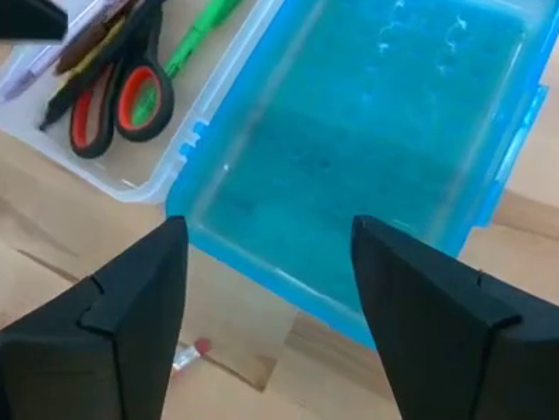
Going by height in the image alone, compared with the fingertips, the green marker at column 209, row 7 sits higher.
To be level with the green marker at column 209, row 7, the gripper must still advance 21.3 cm.
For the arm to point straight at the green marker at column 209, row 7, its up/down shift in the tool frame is 4.7 cm up.
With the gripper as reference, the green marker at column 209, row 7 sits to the left.
